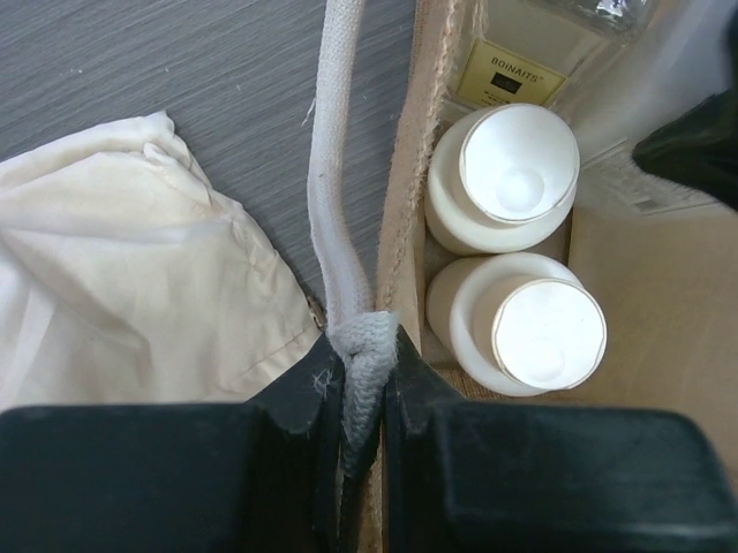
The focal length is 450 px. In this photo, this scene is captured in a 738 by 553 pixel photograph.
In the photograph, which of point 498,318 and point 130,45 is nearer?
point 498,318

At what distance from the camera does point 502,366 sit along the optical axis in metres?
0.179

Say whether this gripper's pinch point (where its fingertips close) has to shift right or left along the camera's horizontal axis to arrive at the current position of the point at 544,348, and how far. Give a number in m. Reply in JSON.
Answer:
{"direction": "right", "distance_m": 0.072}

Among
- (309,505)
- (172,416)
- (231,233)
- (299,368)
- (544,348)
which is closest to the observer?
(172,416)

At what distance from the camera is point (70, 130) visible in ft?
1.100

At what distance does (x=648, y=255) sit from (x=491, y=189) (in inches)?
5.21

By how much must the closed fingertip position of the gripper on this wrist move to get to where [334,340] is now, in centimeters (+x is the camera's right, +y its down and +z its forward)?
(-0.6, -0.2, -4.2)

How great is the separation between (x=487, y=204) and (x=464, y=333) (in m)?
0.063

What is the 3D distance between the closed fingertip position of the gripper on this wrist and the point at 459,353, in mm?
78

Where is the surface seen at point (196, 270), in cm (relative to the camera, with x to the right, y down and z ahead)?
(-10.8, -0.5, 28.2)

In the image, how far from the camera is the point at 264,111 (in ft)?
1.091

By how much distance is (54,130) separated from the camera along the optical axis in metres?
0.335

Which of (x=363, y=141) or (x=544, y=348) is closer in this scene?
(x=544, y=348)

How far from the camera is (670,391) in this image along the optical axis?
21.4 cm

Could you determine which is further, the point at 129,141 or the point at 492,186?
the point at 129,141

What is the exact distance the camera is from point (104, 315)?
24.9 cm

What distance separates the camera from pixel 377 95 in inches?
13.02

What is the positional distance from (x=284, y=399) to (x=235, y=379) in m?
0.216

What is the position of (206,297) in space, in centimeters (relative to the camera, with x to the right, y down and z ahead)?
(-10.4, 1.2, 28.9)

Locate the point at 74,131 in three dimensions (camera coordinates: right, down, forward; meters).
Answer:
(-0.221, -0.110, 0.335)

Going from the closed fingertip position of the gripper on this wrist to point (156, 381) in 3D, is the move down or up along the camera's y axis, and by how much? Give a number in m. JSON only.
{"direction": "down", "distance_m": 0.041}

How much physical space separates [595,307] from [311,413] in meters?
0.145

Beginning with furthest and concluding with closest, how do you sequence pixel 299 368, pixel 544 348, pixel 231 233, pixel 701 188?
pixel 231 233
pixel 544 348
pixel 701 188
pixel 299 368

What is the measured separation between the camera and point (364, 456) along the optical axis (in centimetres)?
9.8

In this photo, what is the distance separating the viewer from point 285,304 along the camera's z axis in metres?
0.318

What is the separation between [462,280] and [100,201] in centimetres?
23.3

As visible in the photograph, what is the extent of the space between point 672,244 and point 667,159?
10.7cm
